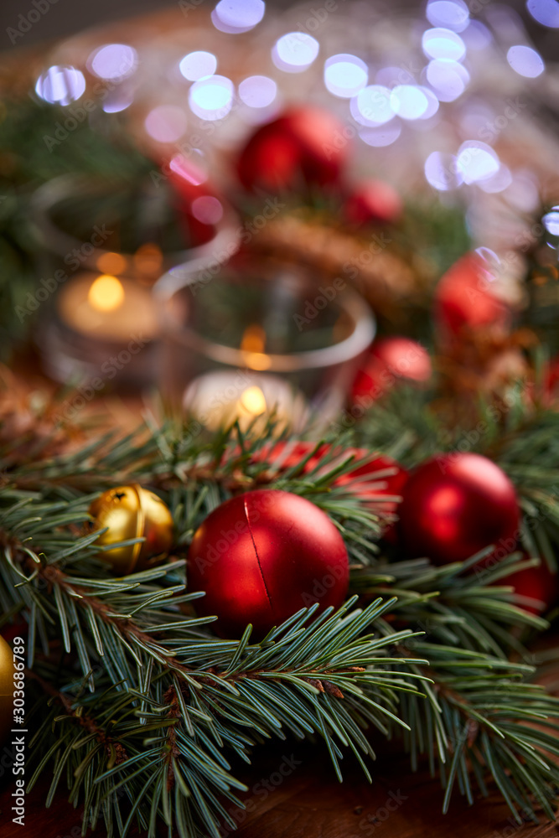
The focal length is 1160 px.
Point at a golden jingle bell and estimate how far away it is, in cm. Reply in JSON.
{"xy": [131, 525], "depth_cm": 28.2}
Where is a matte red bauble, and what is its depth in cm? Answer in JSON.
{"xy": [266, 561], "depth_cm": 27.1}
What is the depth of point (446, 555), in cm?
30.8
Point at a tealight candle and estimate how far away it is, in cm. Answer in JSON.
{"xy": [243, 400], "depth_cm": 36.3}
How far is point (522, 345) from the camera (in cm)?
38.5
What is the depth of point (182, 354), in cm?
37.0
